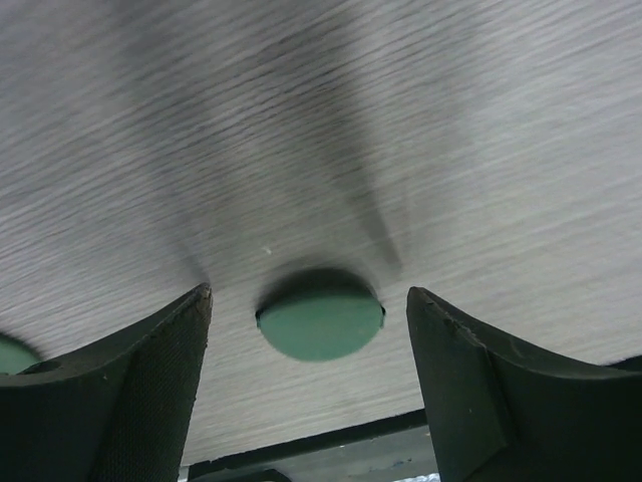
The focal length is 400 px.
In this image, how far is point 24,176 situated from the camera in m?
0.111

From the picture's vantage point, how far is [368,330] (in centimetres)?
16.9

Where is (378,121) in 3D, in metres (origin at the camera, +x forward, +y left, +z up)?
(0.109, -0.016, 0.034)

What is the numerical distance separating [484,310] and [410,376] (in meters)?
0.064

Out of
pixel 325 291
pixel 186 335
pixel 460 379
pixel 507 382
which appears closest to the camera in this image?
pixel 507 382

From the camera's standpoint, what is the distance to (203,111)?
10.3 centimetres

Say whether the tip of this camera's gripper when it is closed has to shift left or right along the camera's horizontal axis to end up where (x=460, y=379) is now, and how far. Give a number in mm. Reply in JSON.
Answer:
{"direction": "right", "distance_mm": 37}

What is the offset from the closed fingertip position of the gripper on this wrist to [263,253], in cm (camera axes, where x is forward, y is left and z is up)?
(-0.8, 1.8, 1.5)

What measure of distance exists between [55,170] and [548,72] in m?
0.138

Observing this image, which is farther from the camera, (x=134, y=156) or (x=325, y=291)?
(x=325, y=291)

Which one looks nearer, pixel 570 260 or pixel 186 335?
pixel 186 335

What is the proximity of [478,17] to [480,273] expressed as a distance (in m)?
0.099

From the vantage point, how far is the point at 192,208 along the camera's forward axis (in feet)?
0.409

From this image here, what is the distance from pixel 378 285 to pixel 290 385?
0.299 feet

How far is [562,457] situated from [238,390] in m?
0.180

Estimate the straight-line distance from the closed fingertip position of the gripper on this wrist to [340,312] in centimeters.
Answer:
1.6

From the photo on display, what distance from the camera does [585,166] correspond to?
0.127 meters

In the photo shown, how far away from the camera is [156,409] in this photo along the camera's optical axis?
95mm

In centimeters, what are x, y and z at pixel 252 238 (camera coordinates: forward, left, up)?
(13.6, 2.4, 0.2)

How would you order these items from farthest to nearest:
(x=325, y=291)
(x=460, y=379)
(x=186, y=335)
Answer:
1. (x=325, y=291)
2. (x=186, y=335)
3. (x=460, y=379)

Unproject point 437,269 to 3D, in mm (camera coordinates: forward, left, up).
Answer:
(157, -46, -10)

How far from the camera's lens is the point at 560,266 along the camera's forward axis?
6.39 inches

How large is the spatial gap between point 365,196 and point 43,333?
14.6cm

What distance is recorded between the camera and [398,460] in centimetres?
31.9

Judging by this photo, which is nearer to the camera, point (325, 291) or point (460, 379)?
point (460, 379)

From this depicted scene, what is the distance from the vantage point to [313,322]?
0.520 ft

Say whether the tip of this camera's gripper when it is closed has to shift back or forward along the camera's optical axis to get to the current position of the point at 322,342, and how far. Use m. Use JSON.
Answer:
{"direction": "forward", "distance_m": 0.020}
